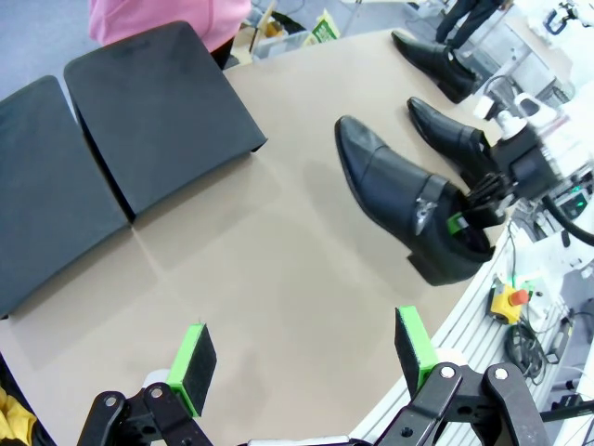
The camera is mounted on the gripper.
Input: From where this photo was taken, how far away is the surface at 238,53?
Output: Around 61.5 in.
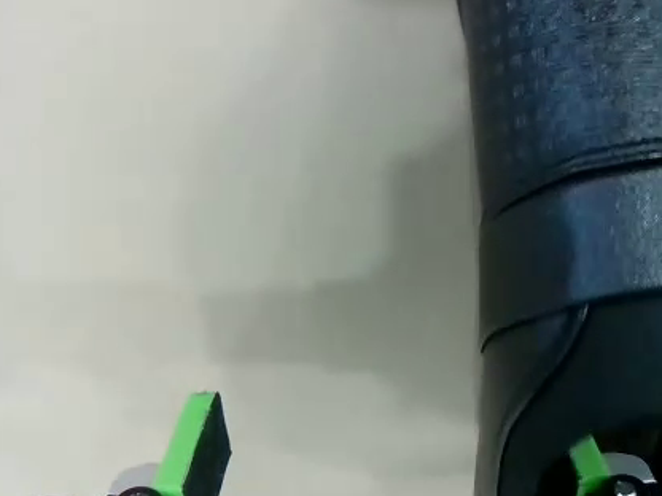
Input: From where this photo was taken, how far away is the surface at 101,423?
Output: Around 8.5 in.
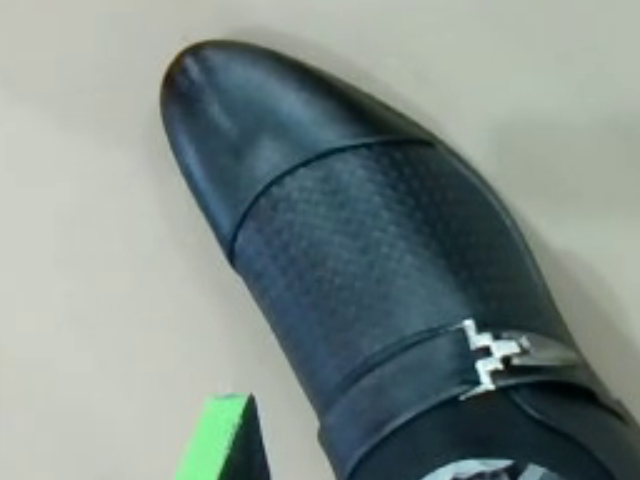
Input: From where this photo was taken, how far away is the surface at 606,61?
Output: Around 11.9 in.
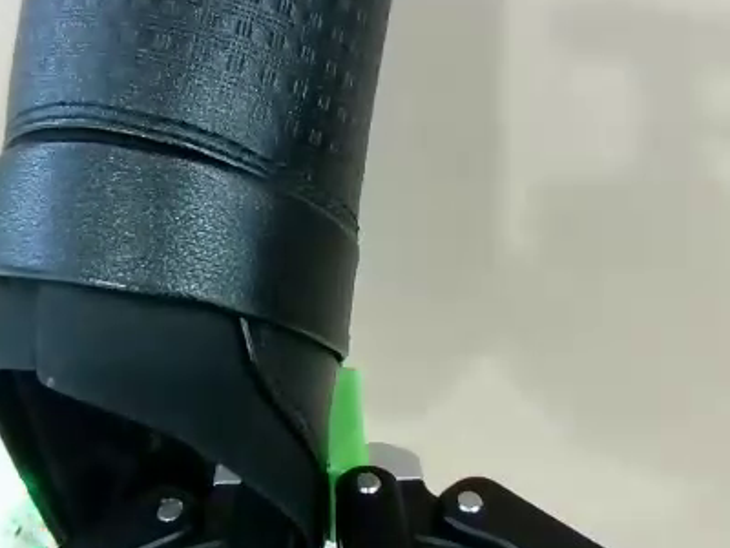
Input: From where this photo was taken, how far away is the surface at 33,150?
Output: Around 3.3 in.
